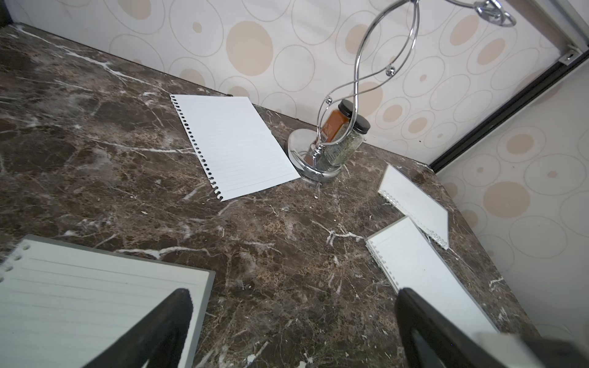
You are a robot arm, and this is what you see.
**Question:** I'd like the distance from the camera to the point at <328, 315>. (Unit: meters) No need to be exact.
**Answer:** I'd say 0.29 meters.

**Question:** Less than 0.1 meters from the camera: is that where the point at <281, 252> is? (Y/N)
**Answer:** N.

